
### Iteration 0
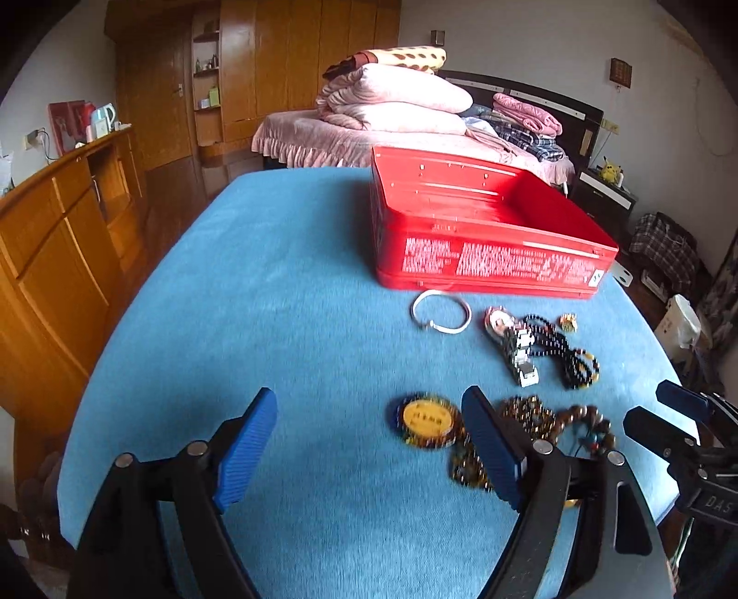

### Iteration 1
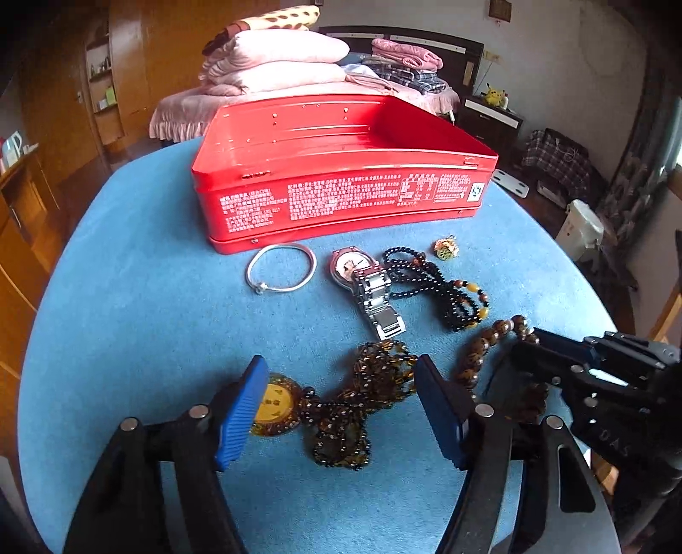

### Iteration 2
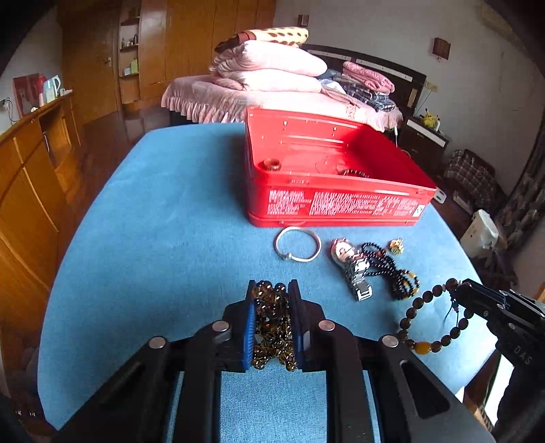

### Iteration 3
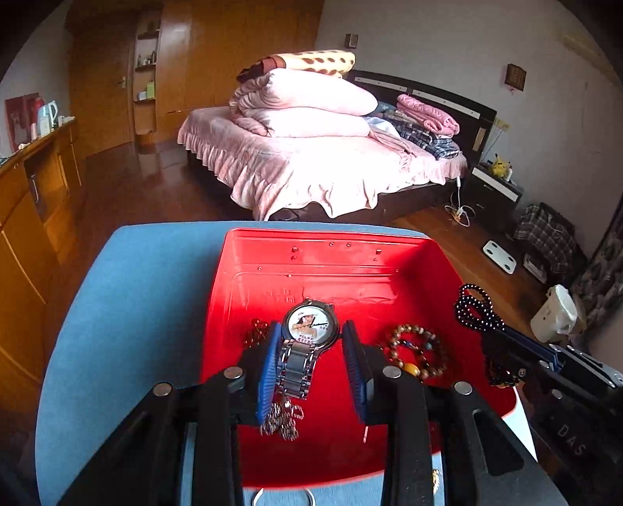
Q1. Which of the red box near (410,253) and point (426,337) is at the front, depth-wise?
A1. point (426,337)

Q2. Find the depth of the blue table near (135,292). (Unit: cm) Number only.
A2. 23.3

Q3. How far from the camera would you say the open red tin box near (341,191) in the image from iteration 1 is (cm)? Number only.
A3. 16.8

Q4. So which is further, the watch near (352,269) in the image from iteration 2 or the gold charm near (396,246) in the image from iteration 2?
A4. gold charm

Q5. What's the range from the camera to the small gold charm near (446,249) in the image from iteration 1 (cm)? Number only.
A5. 18.5

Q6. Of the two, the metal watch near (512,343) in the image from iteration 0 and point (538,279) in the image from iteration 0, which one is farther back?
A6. point (538,279) in the image from iteration 0

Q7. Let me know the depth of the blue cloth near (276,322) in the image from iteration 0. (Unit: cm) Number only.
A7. 19.8

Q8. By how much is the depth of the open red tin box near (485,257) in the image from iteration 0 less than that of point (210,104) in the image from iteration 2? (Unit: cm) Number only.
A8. 88.3

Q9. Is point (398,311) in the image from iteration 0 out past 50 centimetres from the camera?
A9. No

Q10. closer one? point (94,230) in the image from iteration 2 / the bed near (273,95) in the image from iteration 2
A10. point (94,230) in the image from iteration 2

